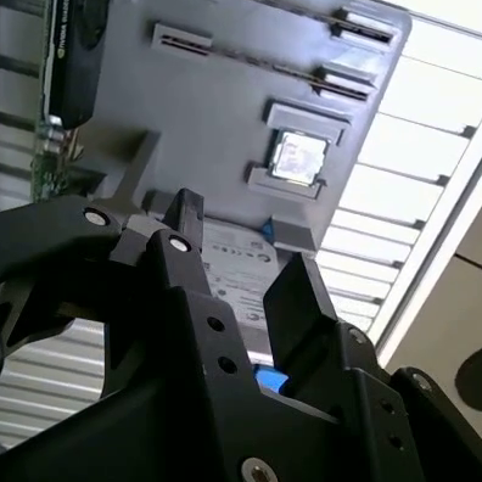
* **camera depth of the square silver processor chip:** 13.4 inches
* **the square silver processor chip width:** 1.5 inches
